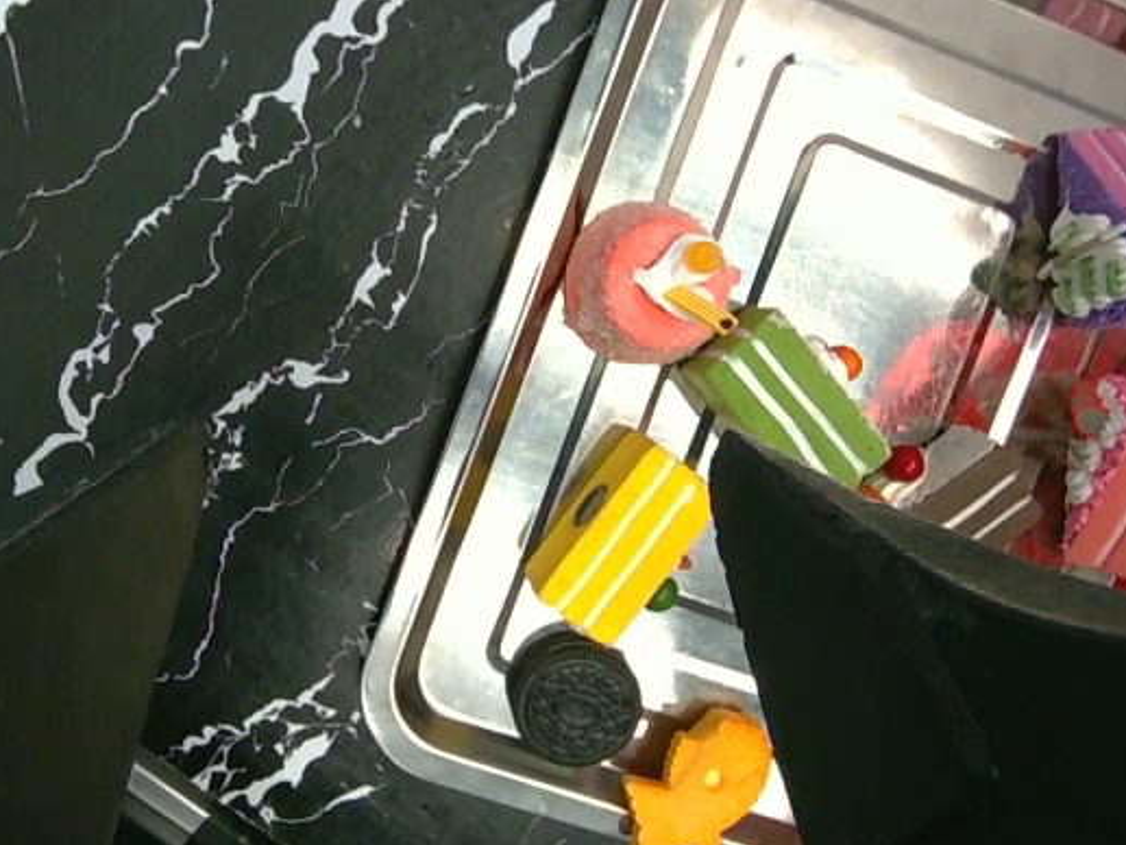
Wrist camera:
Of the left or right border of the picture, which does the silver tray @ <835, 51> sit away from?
left
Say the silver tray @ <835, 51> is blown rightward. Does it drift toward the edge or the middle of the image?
the edge
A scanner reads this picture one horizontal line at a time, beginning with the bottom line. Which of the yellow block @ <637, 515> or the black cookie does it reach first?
the black cookie
